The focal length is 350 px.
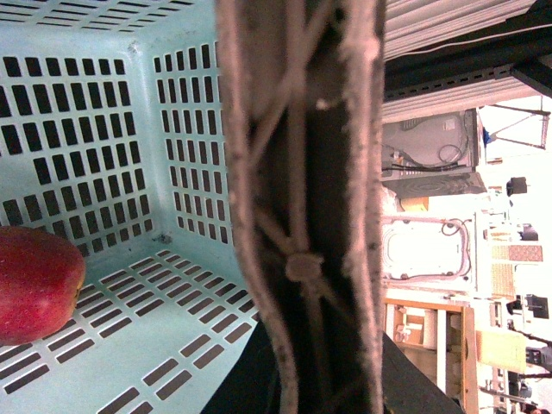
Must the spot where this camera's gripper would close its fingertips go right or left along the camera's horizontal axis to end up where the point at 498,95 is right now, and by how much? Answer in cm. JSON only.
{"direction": "right", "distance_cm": 47.3}

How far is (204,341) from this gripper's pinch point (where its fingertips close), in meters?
0.185

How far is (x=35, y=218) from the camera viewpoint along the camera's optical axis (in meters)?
0.274

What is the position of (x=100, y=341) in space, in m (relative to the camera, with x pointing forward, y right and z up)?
(0.255, -0.131, -0.097)

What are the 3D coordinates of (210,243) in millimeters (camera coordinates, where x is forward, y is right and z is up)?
(334, -64, -31)

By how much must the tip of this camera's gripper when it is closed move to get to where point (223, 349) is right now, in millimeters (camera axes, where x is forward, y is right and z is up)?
(149, -47, -80)

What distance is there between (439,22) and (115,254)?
67.6 centimetres

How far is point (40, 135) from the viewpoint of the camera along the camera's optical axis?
264 mm

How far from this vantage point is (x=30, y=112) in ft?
0.840

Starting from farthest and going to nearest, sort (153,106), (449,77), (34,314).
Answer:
1. (449,77)
2. (153,106)
3. (34,314)

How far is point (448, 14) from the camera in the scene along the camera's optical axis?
0.614m

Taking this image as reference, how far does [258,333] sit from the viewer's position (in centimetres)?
8.4

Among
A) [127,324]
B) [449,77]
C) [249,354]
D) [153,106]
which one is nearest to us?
[249,354]

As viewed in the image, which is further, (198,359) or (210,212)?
(210,212)

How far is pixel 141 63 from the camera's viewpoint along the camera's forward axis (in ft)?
1.017

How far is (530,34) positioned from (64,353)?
825 millimetres

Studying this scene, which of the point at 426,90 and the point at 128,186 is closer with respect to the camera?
the point at 128,186

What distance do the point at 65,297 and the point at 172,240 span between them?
0.482ft

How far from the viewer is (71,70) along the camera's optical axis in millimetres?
270

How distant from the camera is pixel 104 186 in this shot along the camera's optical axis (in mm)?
314

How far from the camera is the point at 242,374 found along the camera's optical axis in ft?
0.232

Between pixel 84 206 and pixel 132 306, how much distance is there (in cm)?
9.9

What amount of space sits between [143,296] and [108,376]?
79 mm

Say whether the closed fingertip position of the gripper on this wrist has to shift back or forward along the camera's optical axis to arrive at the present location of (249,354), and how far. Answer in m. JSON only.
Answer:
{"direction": "back", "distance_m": 0.025}

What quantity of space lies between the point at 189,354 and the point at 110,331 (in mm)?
67

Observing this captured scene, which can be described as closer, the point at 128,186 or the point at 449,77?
the point at 128,186

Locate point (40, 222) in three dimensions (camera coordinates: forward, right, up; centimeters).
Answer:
(27.7, -19.1, -0.9)
